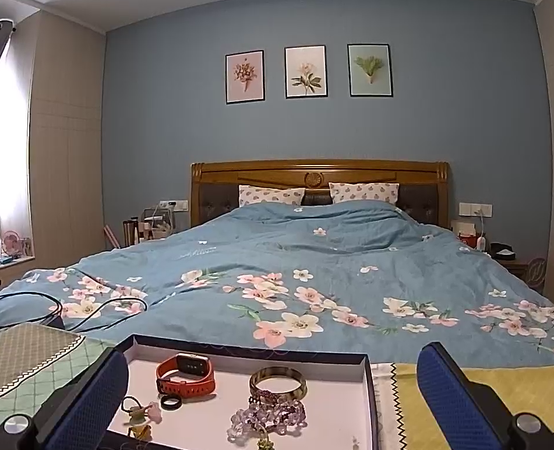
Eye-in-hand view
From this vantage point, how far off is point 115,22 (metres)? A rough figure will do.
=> 2.6
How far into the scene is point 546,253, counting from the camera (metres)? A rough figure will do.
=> 2.1
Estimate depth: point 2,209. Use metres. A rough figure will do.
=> 2.2
